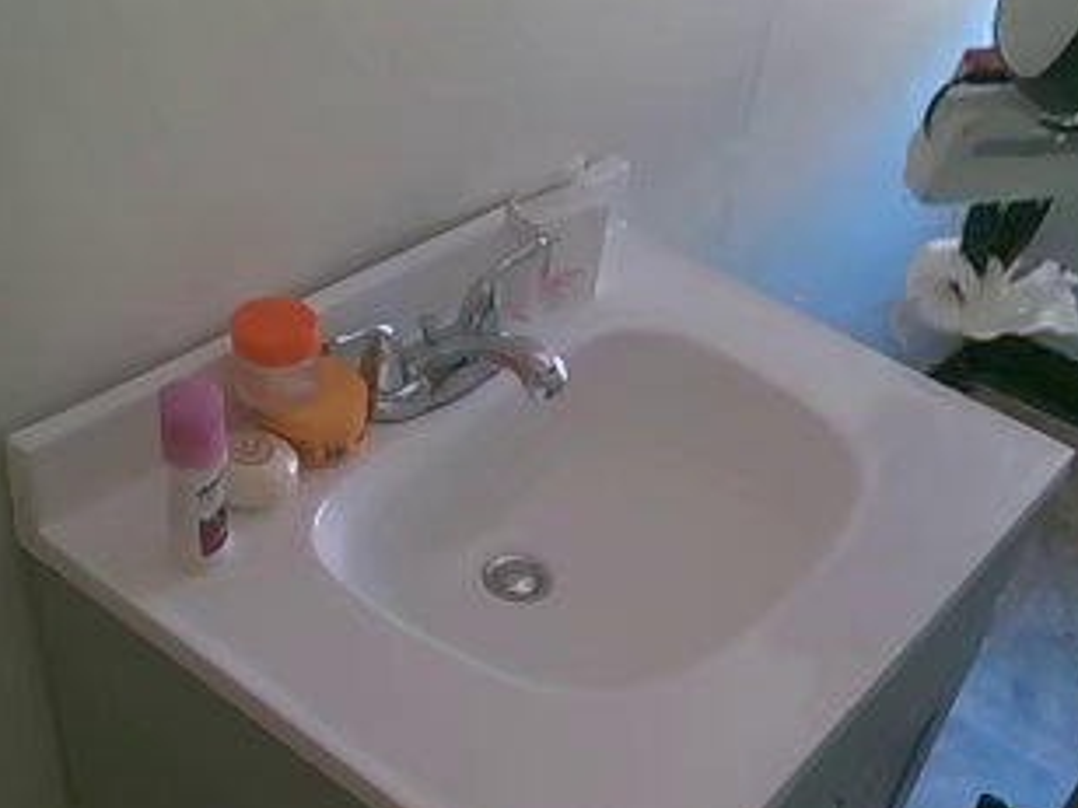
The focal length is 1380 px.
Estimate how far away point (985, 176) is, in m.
0.958
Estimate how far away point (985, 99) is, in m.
0.924
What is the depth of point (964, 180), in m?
0.954
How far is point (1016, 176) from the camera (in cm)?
96.8
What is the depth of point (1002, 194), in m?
0.976
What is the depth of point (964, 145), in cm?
93.0
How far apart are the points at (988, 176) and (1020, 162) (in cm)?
2.4
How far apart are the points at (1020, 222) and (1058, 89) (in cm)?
24.5
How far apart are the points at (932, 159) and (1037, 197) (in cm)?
10.8
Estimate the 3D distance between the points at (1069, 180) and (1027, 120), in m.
0.078
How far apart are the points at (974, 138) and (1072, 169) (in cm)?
9.9
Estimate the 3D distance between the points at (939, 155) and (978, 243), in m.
0.107
